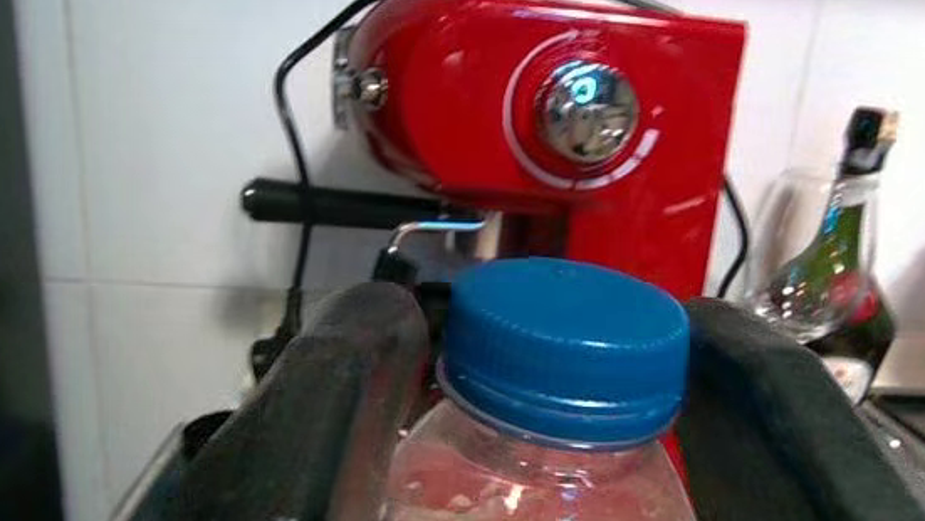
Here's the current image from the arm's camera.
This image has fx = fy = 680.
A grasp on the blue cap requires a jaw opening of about 3.0 cm.
